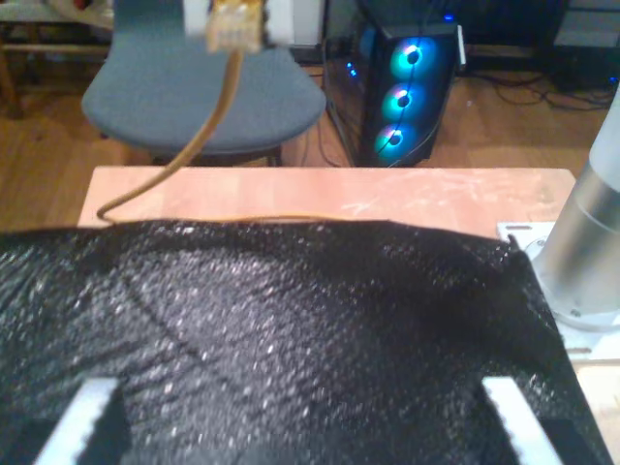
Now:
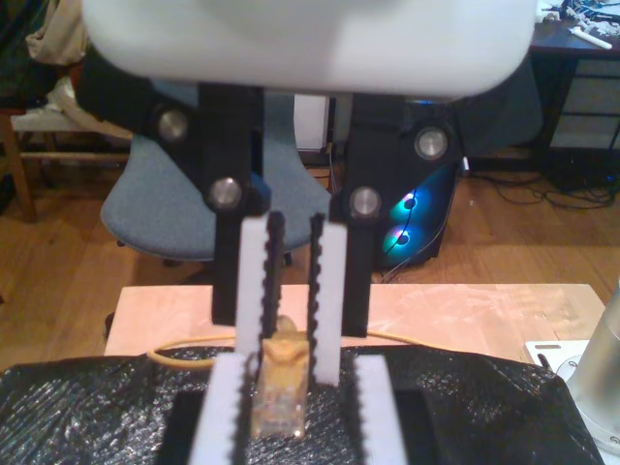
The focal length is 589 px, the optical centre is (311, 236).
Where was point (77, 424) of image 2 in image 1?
[42, 288]
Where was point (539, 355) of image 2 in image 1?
[509, 235]
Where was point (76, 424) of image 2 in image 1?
[40, 288]
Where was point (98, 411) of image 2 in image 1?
[62, 276]
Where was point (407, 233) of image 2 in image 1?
[399, 133]
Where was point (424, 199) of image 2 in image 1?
[418, 96]
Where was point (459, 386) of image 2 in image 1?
[421, 257]
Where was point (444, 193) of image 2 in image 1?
[439, 90]
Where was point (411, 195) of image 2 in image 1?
[404, 91]
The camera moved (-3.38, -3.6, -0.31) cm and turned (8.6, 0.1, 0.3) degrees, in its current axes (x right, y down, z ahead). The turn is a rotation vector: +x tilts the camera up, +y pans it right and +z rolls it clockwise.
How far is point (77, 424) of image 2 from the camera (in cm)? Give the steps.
Match in image 1: (42, 288)
Lens distortion: small
With the camera's turn undone = (42, 288) rotated by (-8.6, -0.1, -0.3) degrees = (34, 381)
Disparity in x = 34 - 77 = -43 px
Pixels from centre = 34 - 311 = -277 px
Depth = (focal length · move right - pixels from centre · move ahead) / disparity = (589 · (-3.38) - (-277) · (-0.31)) / (-43) = (-1990.82 - 85.87) / (-43) = -2076.69 / (-43) = 48.3 cm
